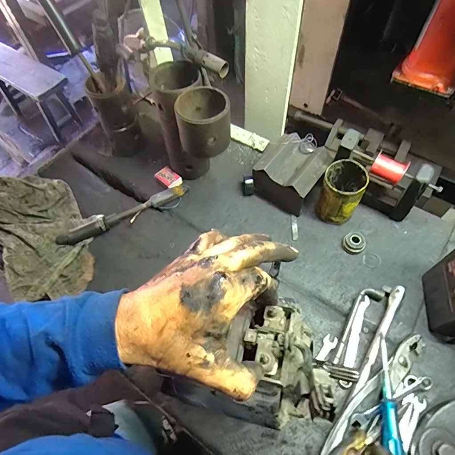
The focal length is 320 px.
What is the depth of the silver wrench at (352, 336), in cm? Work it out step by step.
Edges: (362, 296), (342, 388)
Actual size parallel to the image plane ≈ 15.6 cm
Size in the image = √((362 - 342)² + (388 - 296)²) = 94 px
Depth = focal length · actual size / size in the image = 320 · 15.6 / 94 = 53.1 cm
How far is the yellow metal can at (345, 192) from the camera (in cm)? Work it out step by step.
Edges: (354, 160), (327, 223)
Actual size parallel to the image plane ≈ 13.2 cm
Size in the image = √((354 - 327)² + (223 - 160)²) = 69 px
Depth = focal length · actual size / size in the image = 320 · 13.2 / 69 = 61.2 cm
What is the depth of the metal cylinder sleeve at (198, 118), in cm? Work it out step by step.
Edges: (202, 86), (202, 158)
Actual size parallel to the image plane ≈ 12.4 cm
Size in the image = 158 - 86 = 72 px
Depth = focal length · actual size / size in the image = 320 · 12.4 / 72 = 55.1 cm
